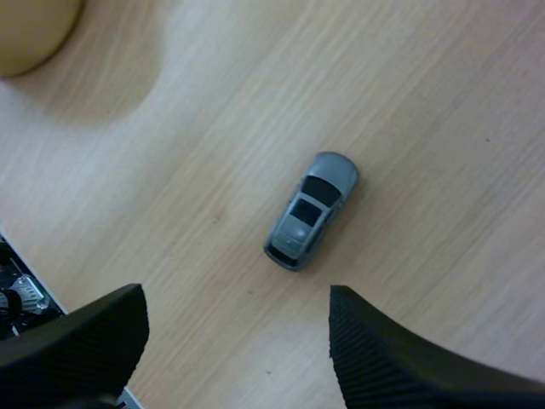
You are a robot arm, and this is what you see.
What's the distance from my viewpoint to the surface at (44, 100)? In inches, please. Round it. I'd say 10 in.
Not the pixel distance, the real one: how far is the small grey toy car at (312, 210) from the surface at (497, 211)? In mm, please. It's about 93 mm.
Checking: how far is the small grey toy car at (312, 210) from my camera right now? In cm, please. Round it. The depth is 17 cm.
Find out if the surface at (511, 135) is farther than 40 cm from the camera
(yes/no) no
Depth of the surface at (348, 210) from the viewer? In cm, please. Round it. Its depth is about 18 cm.
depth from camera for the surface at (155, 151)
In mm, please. About 220 mm.
